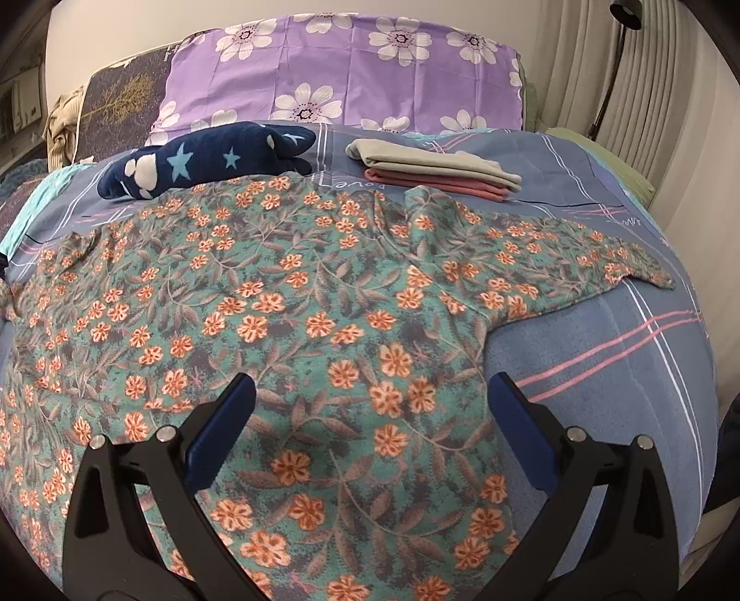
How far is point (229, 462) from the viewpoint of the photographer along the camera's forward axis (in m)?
0.107

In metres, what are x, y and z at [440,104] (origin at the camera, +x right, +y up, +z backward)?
(0.264, 0.709, -0.876)

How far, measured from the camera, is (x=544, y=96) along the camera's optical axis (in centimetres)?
98.5

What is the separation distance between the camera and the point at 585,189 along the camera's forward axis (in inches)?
20.48

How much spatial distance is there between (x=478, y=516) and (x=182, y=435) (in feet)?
0.461

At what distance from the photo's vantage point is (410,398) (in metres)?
0.148

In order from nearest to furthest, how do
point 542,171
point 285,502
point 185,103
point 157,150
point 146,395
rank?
point 285,502, point 146,395, point 157,150, point 542,171, point 185,103

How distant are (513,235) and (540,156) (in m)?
0.513

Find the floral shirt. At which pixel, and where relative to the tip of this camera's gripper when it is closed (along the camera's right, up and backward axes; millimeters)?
[296,296], offset (-54, 34, -68)

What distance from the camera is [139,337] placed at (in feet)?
0.508

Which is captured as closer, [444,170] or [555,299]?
[555,299]

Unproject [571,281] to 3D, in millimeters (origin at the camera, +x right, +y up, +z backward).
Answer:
(182, 10, -210)

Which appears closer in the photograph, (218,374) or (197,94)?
(218,374)

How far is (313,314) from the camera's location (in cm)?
18.6

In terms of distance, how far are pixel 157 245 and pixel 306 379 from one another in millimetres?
212

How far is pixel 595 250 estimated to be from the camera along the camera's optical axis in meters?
0.244

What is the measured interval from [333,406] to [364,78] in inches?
41.83

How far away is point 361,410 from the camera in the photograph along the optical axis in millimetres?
139
